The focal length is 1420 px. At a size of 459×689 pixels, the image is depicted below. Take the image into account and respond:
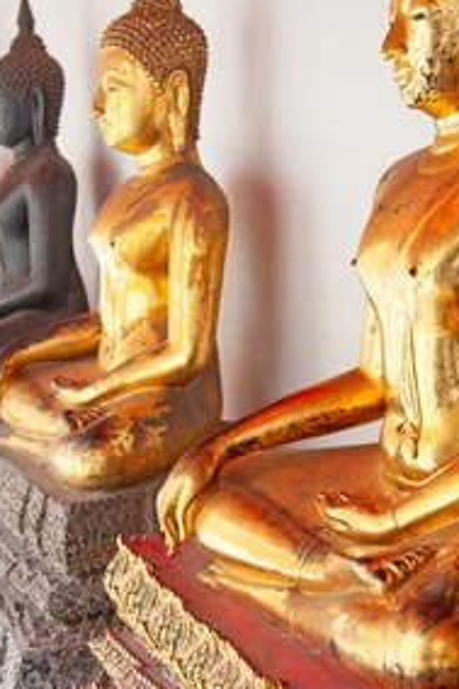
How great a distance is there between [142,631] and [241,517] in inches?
11.4

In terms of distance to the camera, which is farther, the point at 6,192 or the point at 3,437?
the point at 6,192

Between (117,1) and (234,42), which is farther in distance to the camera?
(117,1)

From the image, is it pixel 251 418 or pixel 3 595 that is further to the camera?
pixel 3 595

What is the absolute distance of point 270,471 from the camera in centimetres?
245

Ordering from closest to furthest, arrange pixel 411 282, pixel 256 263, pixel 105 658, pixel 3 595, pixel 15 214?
pixel 411 282, pixel 105 658, pixel 3 595, pixel 256 263, pixel 15 214

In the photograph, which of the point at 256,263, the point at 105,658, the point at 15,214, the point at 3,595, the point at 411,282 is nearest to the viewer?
the point at 411,282

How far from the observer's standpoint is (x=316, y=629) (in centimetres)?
205

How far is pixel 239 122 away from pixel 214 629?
187cm

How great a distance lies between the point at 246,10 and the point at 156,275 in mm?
756

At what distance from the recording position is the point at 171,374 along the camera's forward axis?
316cm

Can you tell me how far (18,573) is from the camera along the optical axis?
311 centimetres

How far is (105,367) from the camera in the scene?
344 centimetres

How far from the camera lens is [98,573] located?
3.00 m

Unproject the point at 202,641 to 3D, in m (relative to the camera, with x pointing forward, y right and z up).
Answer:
(2.19, -0.04, -0.46)

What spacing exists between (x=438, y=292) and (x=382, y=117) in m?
0.93

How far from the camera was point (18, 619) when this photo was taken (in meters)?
3.00

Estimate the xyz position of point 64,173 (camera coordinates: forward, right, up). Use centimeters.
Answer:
(427, -49, 51)

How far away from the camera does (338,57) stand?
3175 millimetres

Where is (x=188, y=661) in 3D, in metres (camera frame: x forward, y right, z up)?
(2.22, -0.07, -0.50)

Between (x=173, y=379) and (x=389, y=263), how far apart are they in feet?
3.26

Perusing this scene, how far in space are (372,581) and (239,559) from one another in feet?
1.11

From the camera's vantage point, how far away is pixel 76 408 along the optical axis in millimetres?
3221
